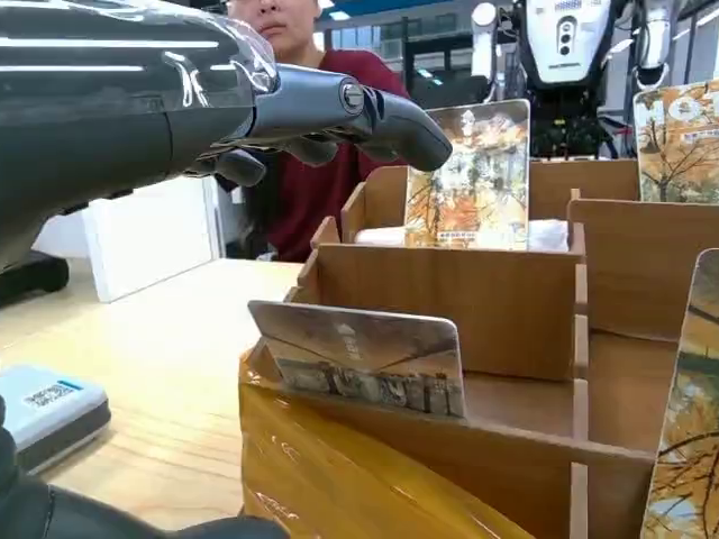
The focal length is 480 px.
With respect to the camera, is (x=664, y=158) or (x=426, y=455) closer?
(x=426, y=455)

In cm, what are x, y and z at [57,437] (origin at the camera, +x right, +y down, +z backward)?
(-14.8, 8.3, -22.4)

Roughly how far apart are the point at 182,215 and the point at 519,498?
537mm

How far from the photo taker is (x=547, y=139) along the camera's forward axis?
1.868 meters

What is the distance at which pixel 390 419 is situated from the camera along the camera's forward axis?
0.123m

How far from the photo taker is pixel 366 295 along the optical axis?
0.188 m

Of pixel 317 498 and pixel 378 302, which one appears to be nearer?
pixel 317 498

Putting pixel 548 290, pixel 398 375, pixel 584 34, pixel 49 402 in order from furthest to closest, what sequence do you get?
pixel 584 34 → pixel 49 402 → pixel 548 290 → pixel 398 375

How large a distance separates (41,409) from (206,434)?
0.082 meters

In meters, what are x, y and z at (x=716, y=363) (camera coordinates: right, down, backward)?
(0.071, 0.019, -0.100)

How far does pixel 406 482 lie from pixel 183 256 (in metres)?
0.522

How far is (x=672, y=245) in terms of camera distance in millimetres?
170

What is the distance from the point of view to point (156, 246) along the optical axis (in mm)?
538

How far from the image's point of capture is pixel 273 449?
0.135 metres

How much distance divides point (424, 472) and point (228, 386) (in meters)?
0.212

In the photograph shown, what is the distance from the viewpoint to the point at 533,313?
0.558 ft

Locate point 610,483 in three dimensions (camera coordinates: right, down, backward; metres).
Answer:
(0.054, 0.046, -0.107)

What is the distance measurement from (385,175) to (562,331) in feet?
0.355

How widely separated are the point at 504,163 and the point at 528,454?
131 mm

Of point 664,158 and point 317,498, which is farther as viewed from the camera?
point 664,158

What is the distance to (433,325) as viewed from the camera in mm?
101

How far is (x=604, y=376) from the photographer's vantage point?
16.8 centimetres

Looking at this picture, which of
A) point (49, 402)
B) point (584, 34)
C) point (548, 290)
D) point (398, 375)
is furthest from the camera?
point (584, 34)
